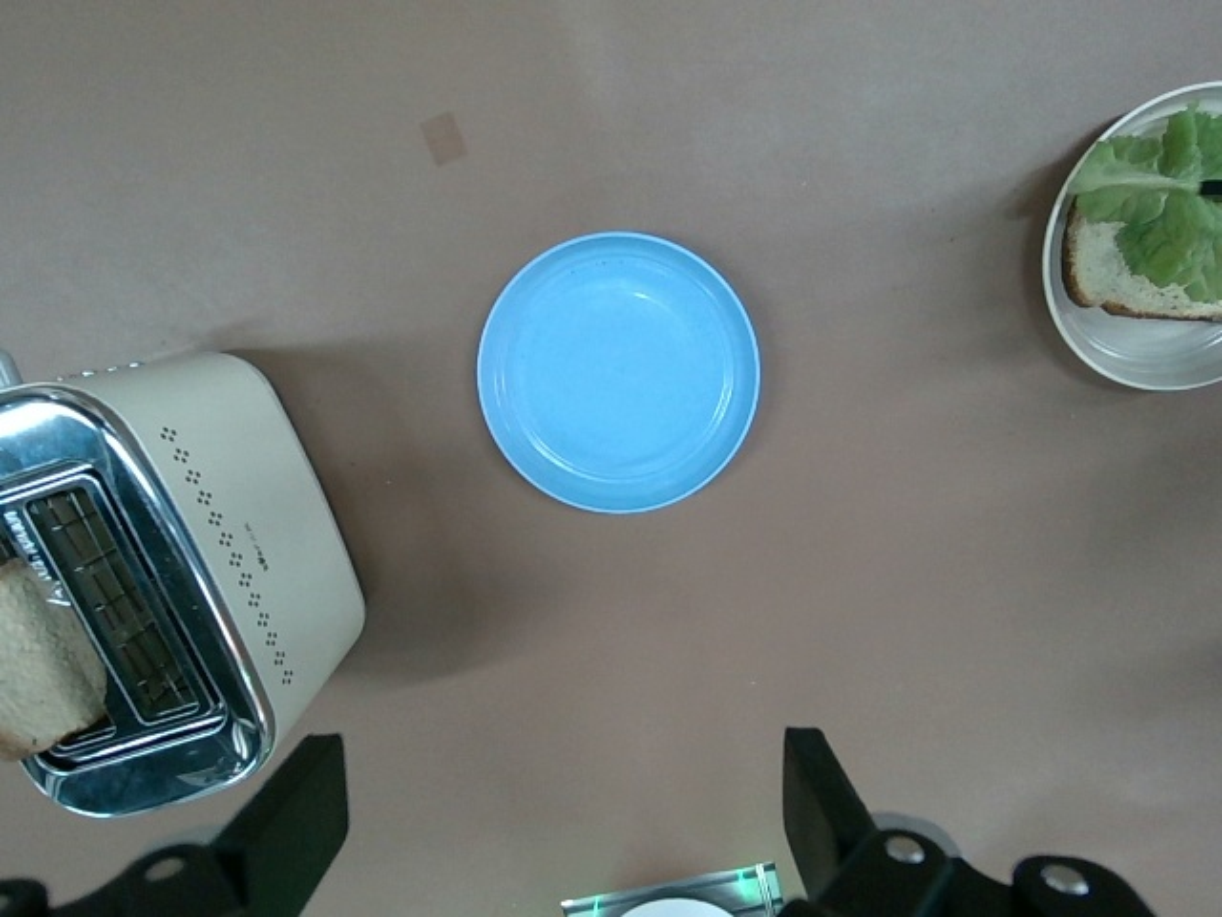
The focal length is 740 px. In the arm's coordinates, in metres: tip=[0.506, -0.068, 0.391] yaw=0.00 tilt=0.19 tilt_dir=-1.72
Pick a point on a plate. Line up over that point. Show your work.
Plate: pixel (617, 373)
Going straight down, the gripper lands at: (616, 407)
Offset right in the image ≈ 0.001 m
Offset up in the image ≈ 0.024 m
Image right, in the arm's axes = (cos(yaw), sin(yaw)) = (cos(0.00), sin(0.00)) = (1.000, 0.000)
Image up, in the arm's axes = (-sin(yaw), cos(yaw)) = (0.000, 1.000)
Move = offset right × image right + offset up × image up = 0.001 × (1.000, 0.000) + 0.024 × (0.000, 1.000) = (0.001, 0.024) m
Goal = tip + move = (0.506, -0.068) + (0.001, 0.024) = (0.507, -0.044) m
Distance to move = √(0.001² + 0.024²) = 0.024 m
Already lined up (within 0.02 m)? 0.024 ≥ 0.02, so no
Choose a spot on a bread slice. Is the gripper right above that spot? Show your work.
Bread slice: pixel (52, 673)
Going straight down, the gripper lands at: (616, 407)
Offset right in the image ≈ -0.306 m
Offset up in the image ≈ -0.107 m
Image right, in the arm's axes = (cos(yaw), sin(yaw)) = (cos(0.00), sin(0.00)) = (1.000, 0.000)
Image up, in the arm's axes = (-sin(yaw), cos(yaw)) = (0.000, 1.000)
Move = offset right × image right + offset up × image up = -0.306 × (1.000, 0.000) + (-0.107) × (0.000, 1.000) = (-0.306, -0.107) m
Goal = tip + move = (0.506, -0.068) + (-0.306, -0.107) = (0.200, -0.175) m
Distance to move = √((-0.306)² + (-0.107)²) = 0.324 m
Lined up (within 0.02 m)? 0.324 ≥ 0.02, so no
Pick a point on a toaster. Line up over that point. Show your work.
Toaster: pixel (163, 501)
Going straight down, the gripper lands at: (616, 407)
Offset right in the image ≈ -0.235 m
Offset up in the image ≈ -0.014 m
Image right, in the arm's axes = (cos(yaw), sin(yaw)) = (cos(0.00), sin(0.00)) = (1.000, 0.000)
Image up, in the arm's axes = (-sin(yaw), cos(yaw)) = (0.000, 1.000)
Move = offset right × image right + offset up × image up = -0.235 × (1.000, 0.000) + (-0.014) × (0.000, 1.000) = (-0.235, -0.014) m
Goal = tip + move = (0.506, -0.068) + (-0.235, -0.014) = (0.271, -0.082) m
Distance to move = √((-0.235)² + (-0.014)²) = 0.235 m
Already lined up (within 0.02 m)? 0.235 ≥ 0.02, so no
